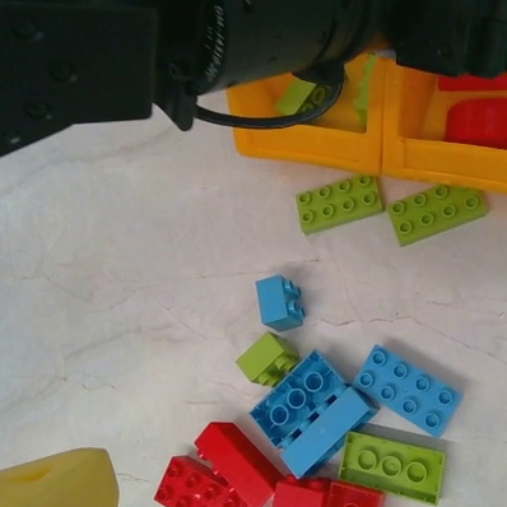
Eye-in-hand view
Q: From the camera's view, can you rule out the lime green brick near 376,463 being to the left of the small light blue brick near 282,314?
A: yes
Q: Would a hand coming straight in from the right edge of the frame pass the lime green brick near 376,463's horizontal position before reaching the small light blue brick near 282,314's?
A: yes
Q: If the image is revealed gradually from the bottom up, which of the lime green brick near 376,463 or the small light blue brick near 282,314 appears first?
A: the lime green brick
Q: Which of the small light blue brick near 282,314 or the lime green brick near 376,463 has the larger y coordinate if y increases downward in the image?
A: the lime green brick
